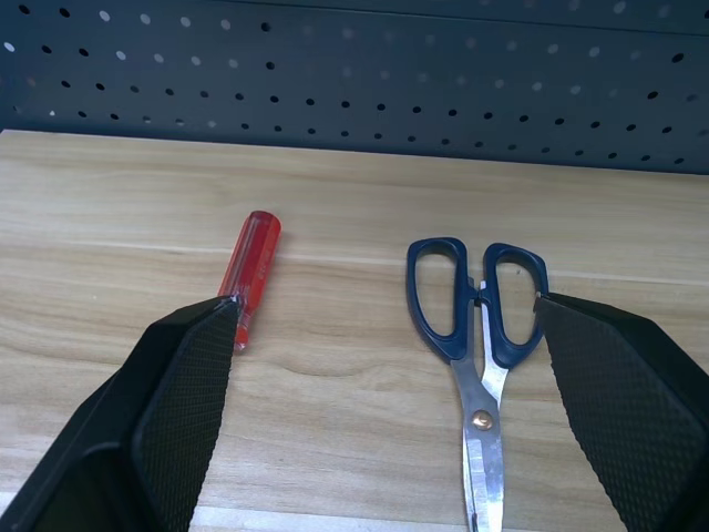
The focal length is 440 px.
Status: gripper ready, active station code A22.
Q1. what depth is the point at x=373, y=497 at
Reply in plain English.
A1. It's 0.201 m away.

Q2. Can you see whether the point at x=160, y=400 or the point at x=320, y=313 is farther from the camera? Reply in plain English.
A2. The point at x=320, y=313 is farther.

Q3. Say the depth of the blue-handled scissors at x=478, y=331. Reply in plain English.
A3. I'd estimate 0.251 m.

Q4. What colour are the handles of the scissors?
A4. The scissors' handles are dark blue.

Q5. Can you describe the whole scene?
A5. Two black gripper fingers with textured inner pads reach over a light wood-grain surface. A red handle lies on the left, partly hidden by one finger, and an open-handled pair of scissors lies on the right. Behind them is a dark panel with rows of small holes.

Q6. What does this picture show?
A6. A pair of scissors and a tool with a red handle lie on a light wood-patterned surface, with two black gripper fingers reaching in from the bottom corners.

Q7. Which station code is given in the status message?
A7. The station code is A22.

